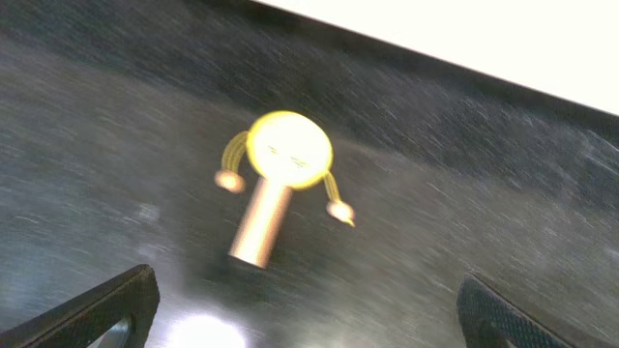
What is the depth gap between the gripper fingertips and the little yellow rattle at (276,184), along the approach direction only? 10.2 centimetres
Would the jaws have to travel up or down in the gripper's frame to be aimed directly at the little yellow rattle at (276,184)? Down
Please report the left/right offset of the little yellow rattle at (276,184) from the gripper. Left: 2.2 centimetres
